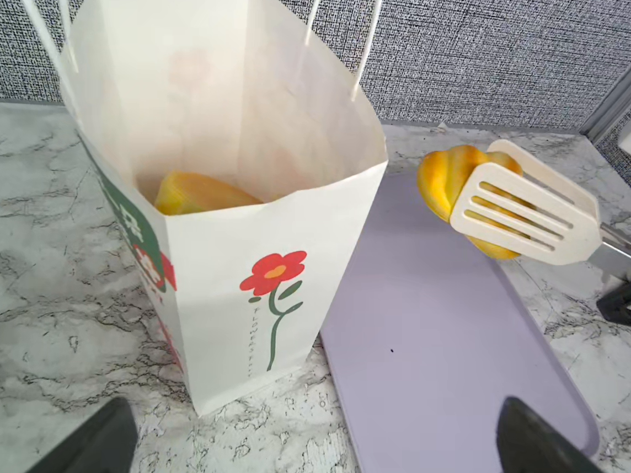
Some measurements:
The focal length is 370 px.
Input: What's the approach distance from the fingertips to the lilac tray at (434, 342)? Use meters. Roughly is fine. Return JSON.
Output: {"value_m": 0.24}
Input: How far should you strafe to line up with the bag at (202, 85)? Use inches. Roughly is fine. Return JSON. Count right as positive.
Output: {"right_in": -4}
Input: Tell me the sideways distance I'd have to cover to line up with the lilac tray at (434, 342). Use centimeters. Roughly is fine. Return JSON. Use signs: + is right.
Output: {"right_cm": 14}
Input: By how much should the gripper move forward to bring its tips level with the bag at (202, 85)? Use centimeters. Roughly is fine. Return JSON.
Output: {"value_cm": 27}
